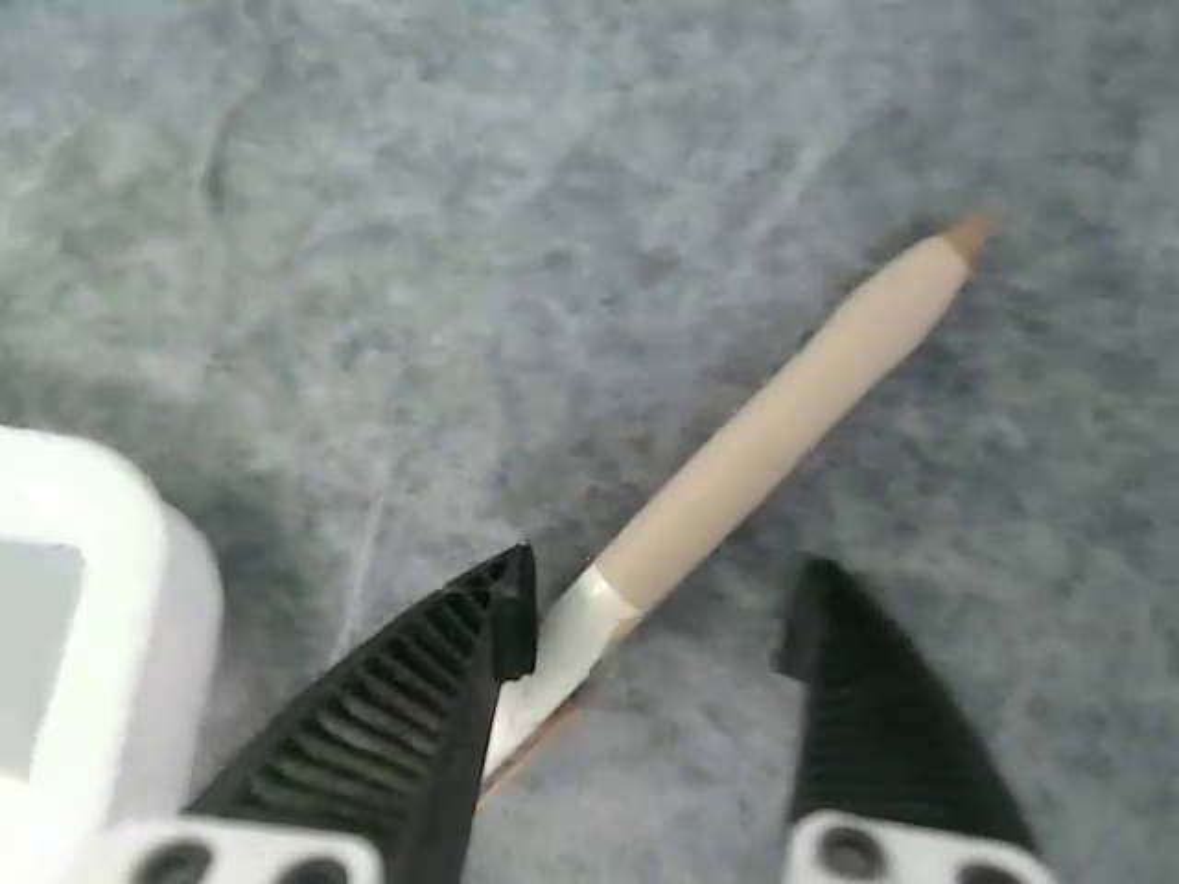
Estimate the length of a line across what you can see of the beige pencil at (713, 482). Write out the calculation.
Actual size ≈ 1.4 cm
Opposite edges: (689, 460), (747, 514)
Size in pixels = √((747 − 689)² + (514 − 460)²) = 79 px
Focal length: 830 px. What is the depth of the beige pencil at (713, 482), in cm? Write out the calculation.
Depth = focal length × actual size / size in pixels = 830 × 1.4 / 79 = 14.7 cm
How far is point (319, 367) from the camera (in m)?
0.174
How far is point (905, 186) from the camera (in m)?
0.160
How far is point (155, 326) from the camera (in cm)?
17.8
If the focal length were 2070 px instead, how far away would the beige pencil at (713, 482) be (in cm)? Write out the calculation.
Depth = focal length × actual size / size in pixels = 2070 × 1.4 / 79 = 36.7 cm
